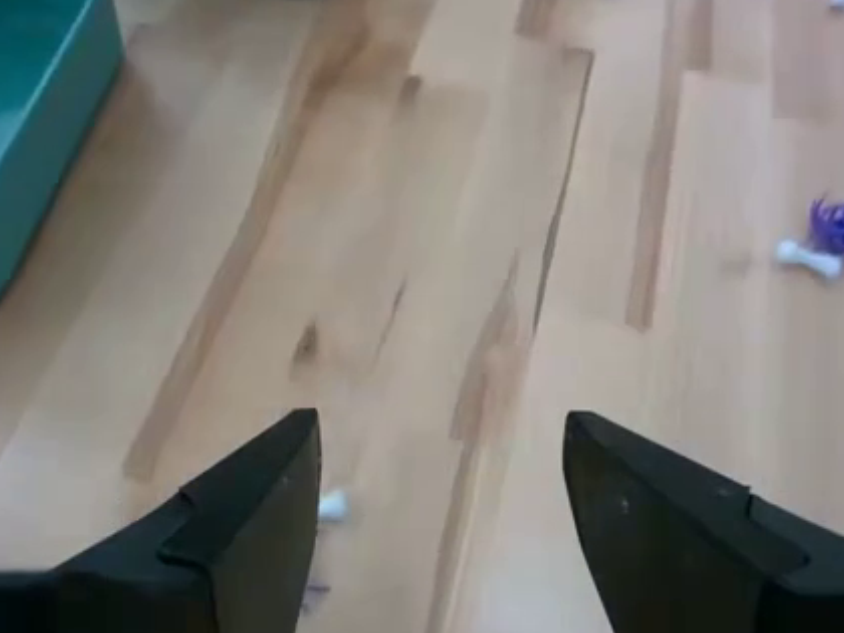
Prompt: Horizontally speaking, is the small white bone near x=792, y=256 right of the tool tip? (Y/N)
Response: Y

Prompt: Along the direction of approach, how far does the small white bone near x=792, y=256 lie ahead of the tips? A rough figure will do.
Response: Around 167 millimeters forward.

